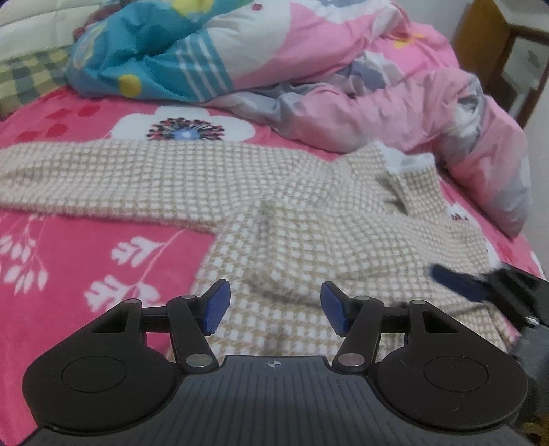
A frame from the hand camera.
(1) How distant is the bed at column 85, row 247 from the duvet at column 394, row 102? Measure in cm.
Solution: 58.4 centimetres
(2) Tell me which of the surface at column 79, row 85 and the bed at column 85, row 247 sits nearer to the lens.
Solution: the bed at column 85, row 247
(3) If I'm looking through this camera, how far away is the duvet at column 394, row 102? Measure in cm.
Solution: 46.6 centimetres
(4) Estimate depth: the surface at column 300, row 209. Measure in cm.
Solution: 25.9 centimetres
